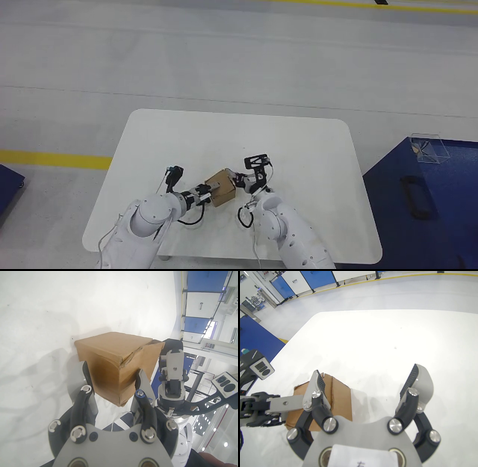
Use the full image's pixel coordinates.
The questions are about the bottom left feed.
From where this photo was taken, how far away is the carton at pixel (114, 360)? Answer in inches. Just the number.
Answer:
3.9
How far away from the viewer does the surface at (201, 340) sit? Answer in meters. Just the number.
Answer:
5.209
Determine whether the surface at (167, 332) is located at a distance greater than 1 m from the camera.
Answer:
no
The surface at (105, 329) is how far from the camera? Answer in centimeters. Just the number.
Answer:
16.9
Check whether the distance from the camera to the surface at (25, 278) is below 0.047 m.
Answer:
no
